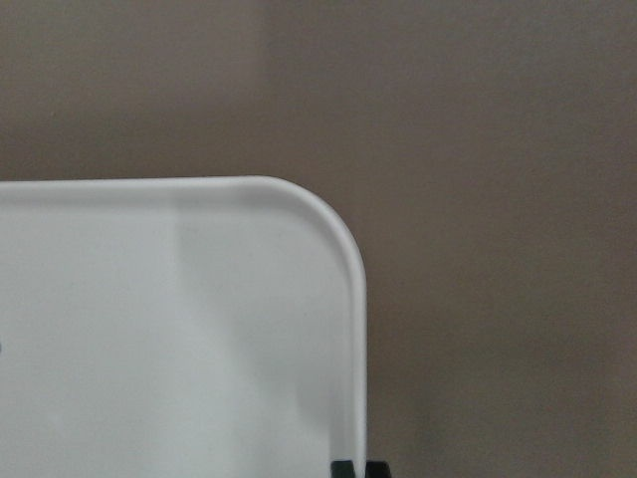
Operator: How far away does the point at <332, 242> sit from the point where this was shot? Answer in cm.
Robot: roughly 18.4 cm
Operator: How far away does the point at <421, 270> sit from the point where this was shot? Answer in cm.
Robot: roughly 19.9 cm
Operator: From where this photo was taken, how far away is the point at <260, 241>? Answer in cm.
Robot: roughly 18.3 cm
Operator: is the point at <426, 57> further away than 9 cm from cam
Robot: yep
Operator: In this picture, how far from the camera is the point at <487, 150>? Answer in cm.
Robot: roughly 18.2 cm
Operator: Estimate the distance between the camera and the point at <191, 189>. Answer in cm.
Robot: roughly 20.0 cm
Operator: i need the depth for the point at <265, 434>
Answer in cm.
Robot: roughly 18.5 cm
